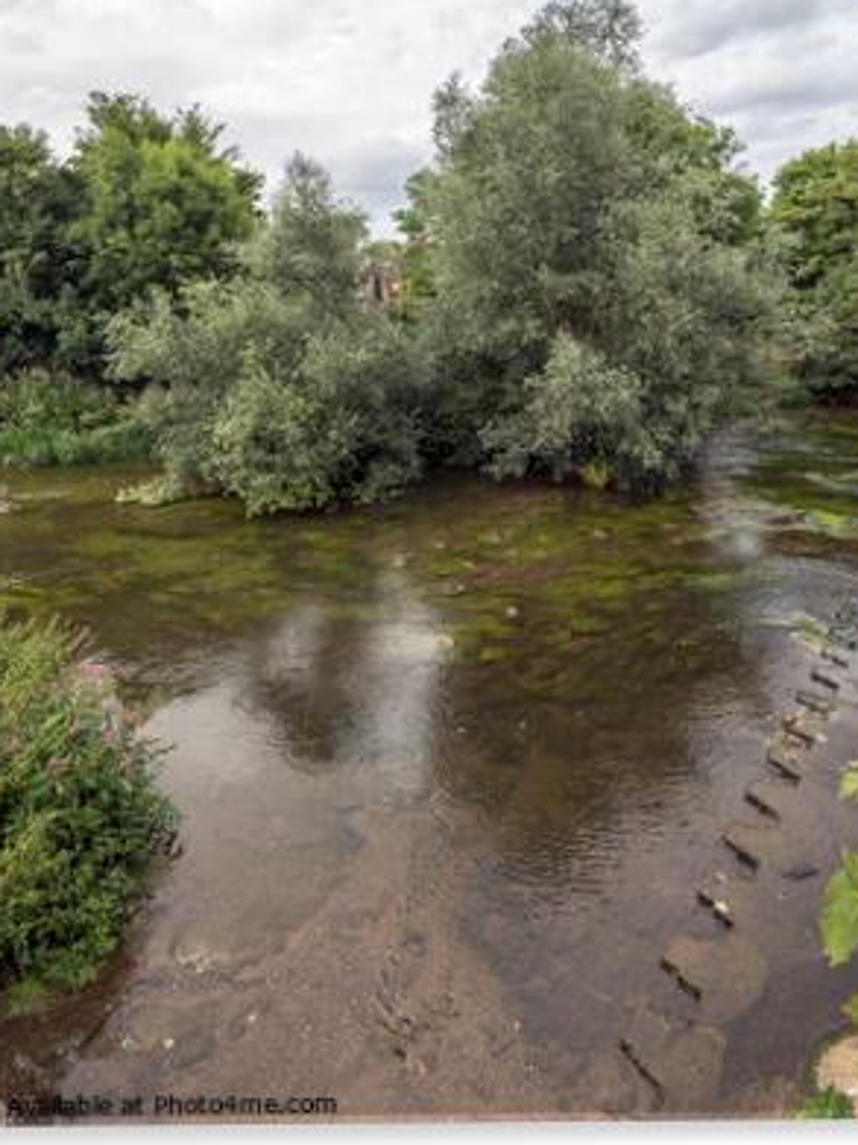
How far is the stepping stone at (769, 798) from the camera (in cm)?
639.8
